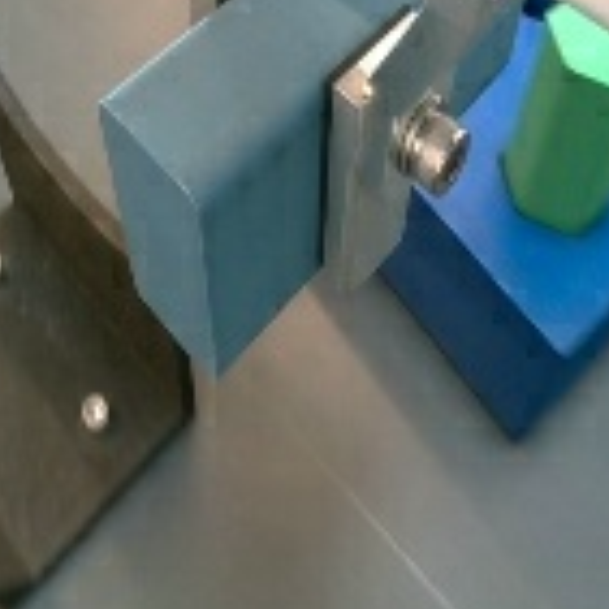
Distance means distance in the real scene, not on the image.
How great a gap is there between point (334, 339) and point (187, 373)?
0.230 ft

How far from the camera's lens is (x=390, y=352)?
0.948 ft

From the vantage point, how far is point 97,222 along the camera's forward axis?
23.7cm

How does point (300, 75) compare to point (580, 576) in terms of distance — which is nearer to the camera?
point (300, 75)

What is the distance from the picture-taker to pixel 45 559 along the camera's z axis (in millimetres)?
233

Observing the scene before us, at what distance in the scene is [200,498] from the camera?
0.834 feet

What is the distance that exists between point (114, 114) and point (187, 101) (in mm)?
13

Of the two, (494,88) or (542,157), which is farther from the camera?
(494,88)

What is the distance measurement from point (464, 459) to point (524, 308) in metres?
0.055

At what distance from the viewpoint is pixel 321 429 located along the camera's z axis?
0.270 meters

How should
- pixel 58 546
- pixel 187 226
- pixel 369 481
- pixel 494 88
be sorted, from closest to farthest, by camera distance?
pixel 187 226
pixel 58 546
pixel 369 481
pixel 494 88

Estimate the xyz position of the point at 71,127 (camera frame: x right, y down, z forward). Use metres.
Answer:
(-0.119, -0.068, 0.339)

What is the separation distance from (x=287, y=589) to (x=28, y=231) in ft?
0.546

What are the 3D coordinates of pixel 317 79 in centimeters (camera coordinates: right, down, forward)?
(0.2, -3.0, 12.2)

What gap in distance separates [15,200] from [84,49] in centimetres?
9.3

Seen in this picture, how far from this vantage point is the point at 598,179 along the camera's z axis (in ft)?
0.792

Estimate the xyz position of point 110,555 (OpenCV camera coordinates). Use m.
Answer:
(-0.071, 0.069, 0.242)

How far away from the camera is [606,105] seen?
0.223m

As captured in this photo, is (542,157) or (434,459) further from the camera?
(434,459)

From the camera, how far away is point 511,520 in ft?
0.848

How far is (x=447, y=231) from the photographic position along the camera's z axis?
25.8 centimetres

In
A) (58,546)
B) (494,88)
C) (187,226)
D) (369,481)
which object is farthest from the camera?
(494,88)

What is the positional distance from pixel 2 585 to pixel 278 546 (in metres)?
0.096
